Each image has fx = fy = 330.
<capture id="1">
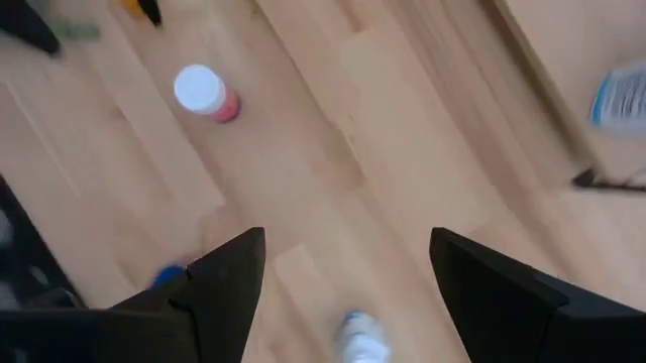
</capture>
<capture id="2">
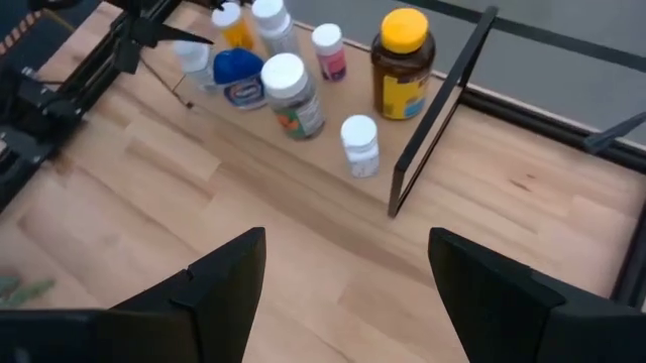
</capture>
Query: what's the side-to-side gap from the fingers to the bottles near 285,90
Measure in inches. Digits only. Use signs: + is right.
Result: -2
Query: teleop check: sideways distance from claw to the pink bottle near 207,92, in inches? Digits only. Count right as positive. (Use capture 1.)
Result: -4
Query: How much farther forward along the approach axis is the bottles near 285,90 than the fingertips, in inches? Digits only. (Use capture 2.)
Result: 11
